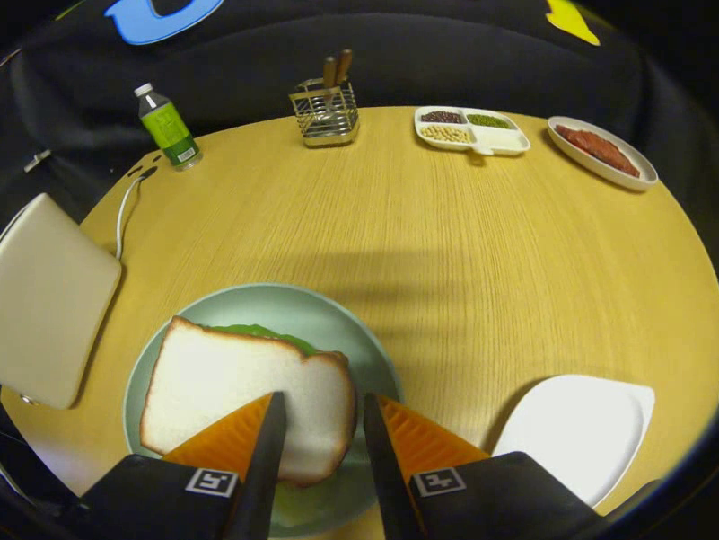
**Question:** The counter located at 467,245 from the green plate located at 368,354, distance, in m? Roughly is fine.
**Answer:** 0.14 m.

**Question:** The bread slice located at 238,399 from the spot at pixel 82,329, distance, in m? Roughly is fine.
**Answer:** 0.23 m.

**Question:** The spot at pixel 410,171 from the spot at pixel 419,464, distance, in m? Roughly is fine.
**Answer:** 0.32 m.

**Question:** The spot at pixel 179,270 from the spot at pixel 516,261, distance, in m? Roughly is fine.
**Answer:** 0.33 m.

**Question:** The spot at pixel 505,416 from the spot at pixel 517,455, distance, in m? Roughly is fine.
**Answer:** 0.10 m.

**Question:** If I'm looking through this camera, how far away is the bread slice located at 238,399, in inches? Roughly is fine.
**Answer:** 5 in.

